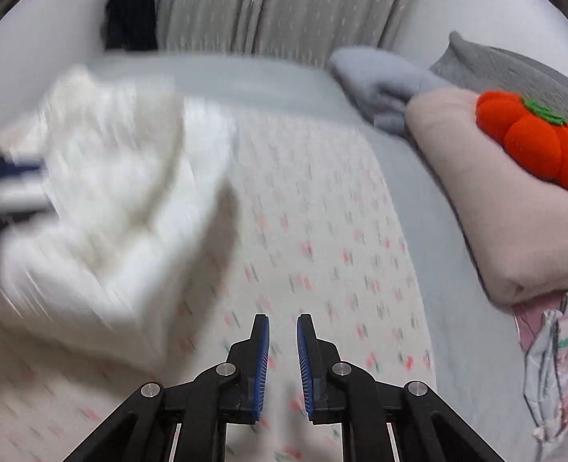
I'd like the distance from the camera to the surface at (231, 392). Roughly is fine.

The depth is 6 cm.

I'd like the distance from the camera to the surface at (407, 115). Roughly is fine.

The depth is 60 cm.

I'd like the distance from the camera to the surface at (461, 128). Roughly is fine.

The depth is 44 cm.

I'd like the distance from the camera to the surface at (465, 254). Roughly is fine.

The depth is 31 cm.

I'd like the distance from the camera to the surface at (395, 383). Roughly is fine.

The depth is 17 cm.

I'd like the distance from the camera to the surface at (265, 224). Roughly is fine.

The depth is 26 cm.

